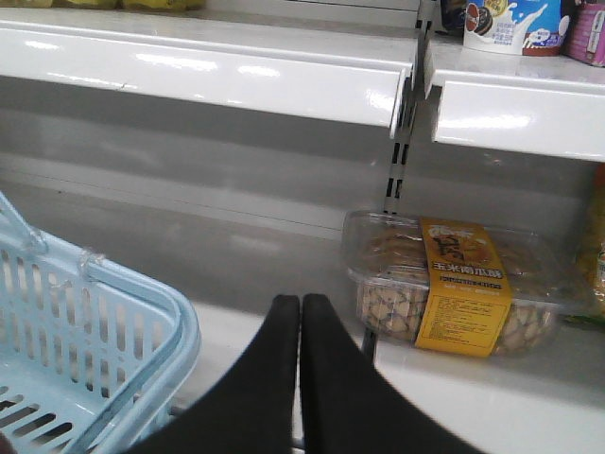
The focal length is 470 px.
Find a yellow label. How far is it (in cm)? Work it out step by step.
Location: (469, 295)
Endpoints: (430, 286), (510, 289)
Apparent size = sqrt((510 - 430)^2 + (289 - 286)^2) = 80 px
Physical size: about 7.3 cm
Distance = focal length * physical size / apparent size = 470 * 7.3 / 80 = 42.9 cm
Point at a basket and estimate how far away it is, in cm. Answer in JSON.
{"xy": [99, 340], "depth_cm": 39.0}
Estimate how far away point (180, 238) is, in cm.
67.5
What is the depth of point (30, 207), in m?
0.73
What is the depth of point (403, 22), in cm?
55.7
